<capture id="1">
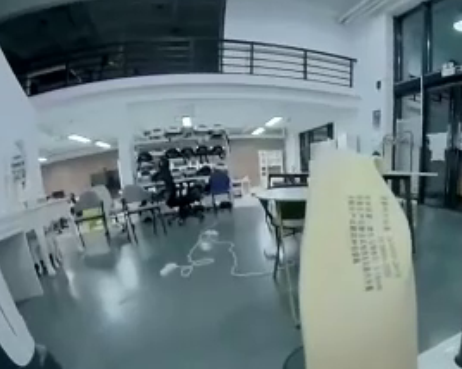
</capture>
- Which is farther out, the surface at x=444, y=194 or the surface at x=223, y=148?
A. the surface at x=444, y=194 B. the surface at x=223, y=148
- B
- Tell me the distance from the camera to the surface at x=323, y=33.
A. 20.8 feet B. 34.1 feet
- A
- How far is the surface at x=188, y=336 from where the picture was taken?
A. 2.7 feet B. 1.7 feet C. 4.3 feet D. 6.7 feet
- C
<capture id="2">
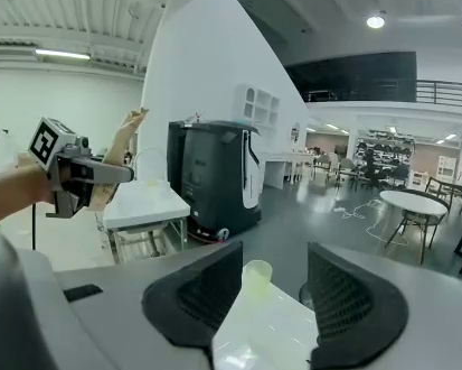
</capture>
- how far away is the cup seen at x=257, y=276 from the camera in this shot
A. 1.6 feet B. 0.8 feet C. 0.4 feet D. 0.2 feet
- A
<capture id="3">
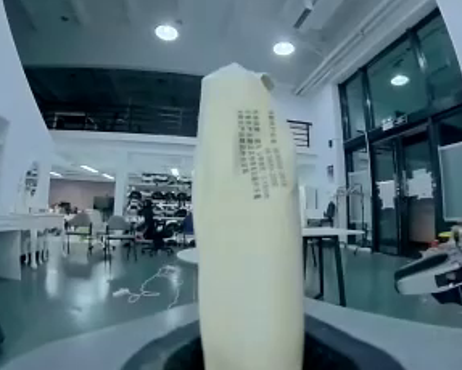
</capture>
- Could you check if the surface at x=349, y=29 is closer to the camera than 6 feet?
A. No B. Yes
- A
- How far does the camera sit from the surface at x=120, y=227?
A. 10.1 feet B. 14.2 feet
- B
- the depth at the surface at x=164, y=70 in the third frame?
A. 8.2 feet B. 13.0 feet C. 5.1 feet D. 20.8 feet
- D
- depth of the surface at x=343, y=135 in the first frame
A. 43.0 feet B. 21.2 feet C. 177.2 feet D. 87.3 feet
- B
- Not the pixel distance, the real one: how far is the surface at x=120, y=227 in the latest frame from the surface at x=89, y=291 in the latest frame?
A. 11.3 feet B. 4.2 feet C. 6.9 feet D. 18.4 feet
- C
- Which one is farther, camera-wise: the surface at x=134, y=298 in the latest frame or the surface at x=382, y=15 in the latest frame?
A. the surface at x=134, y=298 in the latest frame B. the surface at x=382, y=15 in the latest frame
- B
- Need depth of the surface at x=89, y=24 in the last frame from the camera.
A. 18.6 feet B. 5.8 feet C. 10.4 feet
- A
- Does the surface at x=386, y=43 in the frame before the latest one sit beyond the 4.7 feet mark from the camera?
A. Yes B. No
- A
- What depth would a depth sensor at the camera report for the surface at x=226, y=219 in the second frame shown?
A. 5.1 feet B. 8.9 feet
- A
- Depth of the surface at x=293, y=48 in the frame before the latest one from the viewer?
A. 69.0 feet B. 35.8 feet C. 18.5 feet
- C
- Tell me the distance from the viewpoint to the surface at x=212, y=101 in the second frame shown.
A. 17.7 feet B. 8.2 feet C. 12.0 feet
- B
